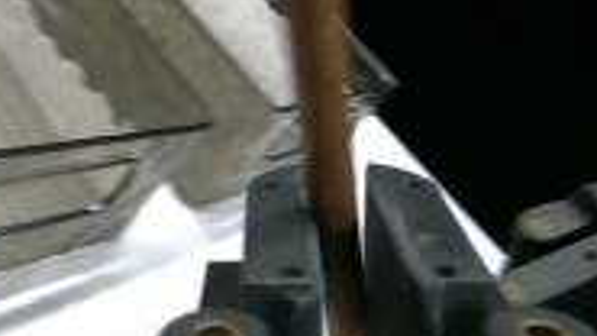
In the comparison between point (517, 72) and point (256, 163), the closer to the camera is point (256, 163).
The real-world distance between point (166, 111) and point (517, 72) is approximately nine hundred four millimetres.
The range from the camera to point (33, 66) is three hundred thirty-seven millimetres.
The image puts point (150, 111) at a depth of two hundred ninety-nine millimetres.
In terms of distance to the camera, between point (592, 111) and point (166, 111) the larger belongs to point (592, 111).
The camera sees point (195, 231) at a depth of three hundred fifty-three millimetres.
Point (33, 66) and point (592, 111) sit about nine hundred twenty-seven millimetres from each other.
